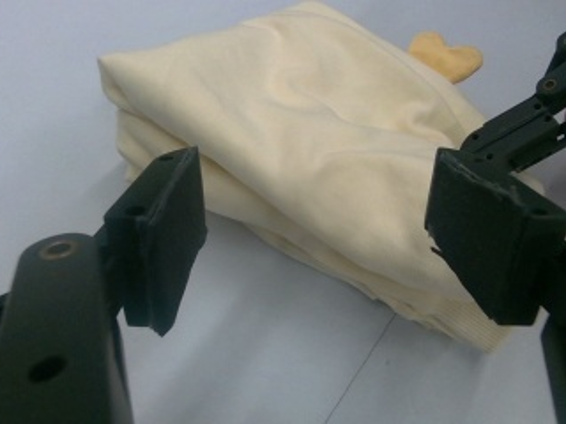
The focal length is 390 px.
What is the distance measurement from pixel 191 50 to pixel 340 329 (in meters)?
0.145

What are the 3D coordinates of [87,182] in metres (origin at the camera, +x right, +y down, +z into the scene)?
(-0.096, -0.014, 0.190)

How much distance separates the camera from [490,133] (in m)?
0.171

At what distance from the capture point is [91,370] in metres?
0.052

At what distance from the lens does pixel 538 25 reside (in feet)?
1.142

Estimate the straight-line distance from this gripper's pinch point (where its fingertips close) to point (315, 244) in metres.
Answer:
0.067

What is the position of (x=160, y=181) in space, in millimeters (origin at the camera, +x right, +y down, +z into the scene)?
(-29, -7, 92)

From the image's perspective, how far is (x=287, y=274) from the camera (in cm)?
18.6

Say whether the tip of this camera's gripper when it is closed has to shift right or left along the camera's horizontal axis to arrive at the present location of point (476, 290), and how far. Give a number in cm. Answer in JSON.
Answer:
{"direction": "right", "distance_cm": 4.0}

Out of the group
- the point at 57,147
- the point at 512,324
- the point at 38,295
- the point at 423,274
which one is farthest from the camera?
the point at 57,147

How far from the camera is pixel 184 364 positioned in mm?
159

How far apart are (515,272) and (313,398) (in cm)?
11.0

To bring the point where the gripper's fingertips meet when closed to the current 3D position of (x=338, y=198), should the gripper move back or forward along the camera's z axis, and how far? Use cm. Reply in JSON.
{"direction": "forward", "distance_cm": 4.1}

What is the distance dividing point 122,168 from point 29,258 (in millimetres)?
131

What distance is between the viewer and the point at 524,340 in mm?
190

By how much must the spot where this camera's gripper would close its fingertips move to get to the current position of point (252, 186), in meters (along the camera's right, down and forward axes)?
(-0.020, -0.006, 0.053)

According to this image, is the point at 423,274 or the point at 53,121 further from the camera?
the point at 53,121

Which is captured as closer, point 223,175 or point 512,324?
point 512,324

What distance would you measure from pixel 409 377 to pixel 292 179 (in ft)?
0.343

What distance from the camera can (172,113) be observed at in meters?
0.160

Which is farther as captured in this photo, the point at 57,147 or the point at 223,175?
the point at 57,147

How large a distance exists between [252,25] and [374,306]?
15.8 centimetres

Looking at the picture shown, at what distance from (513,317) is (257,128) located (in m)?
0.116

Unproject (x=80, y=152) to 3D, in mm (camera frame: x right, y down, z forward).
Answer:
(-103, -30, 197)

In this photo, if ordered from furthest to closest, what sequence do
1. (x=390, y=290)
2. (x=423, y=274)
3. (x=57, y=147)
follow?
(x=57, y=147) > (x=390, y=290) > (x=423, y=274)

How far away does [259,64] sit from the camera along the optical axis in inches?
7.33

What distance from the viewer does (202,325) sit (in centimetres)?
16.7
